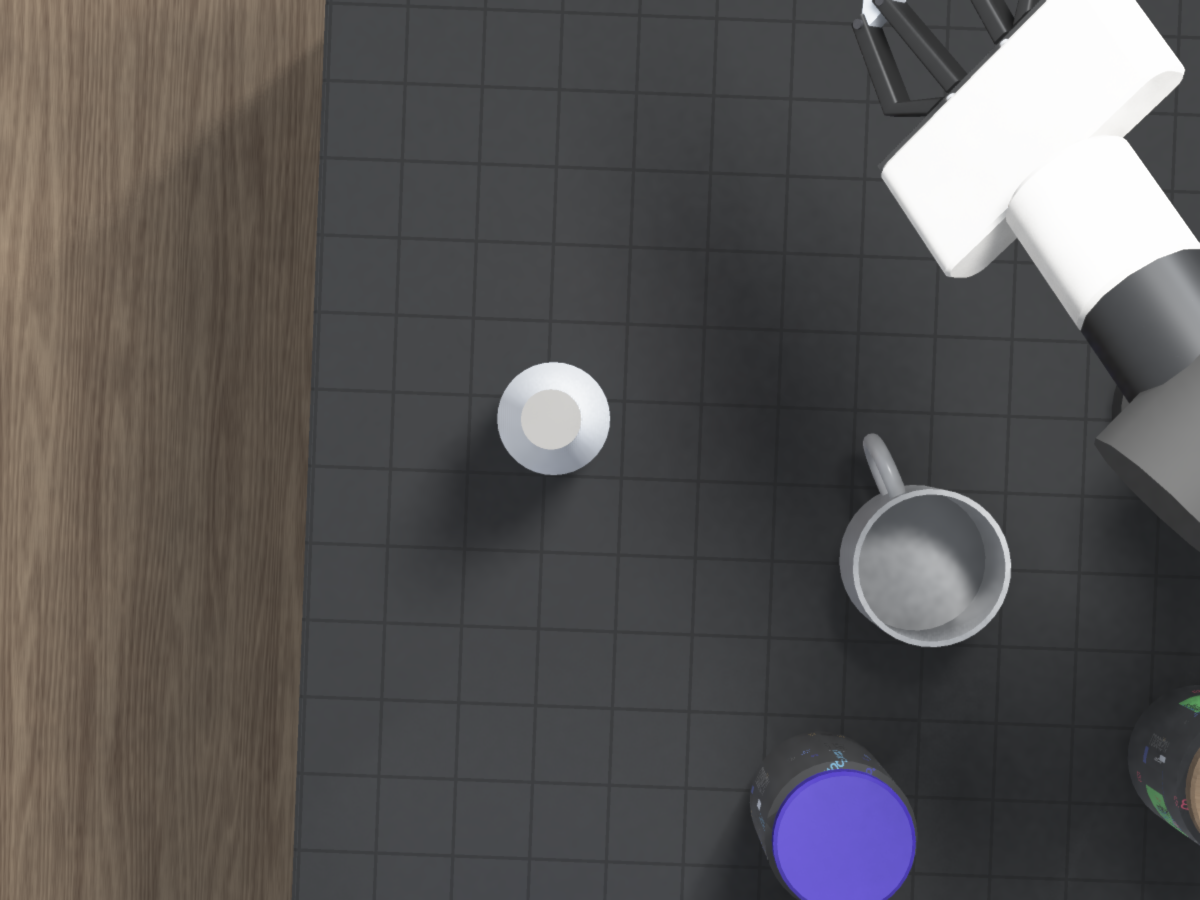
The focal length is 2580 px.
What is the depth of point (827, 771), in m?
1.374
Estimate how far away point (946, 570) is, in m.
1.513
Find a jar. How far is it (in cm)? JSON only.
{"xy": [832, 820], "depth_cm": 136.5}
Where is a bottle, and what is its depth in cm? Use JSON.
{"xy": [553, 418], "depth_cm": 128.3}
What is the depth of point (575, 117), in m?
1.512
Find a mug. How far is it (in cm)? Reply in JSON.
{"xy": [922, 559], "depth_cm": 151.3}
